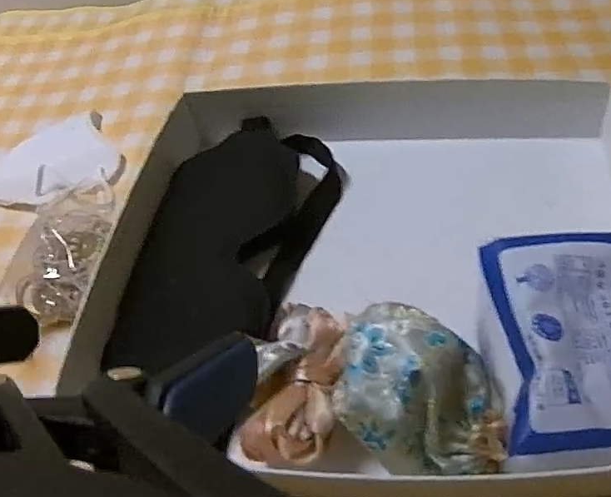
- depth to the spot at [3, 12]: 73.6 cm.
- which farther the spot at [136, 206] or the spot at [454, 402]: The spot at [136, 206].
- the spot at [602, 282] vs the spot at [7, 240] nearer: The spot at [602, 282].
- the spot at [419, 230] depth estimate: 39.1 cm.
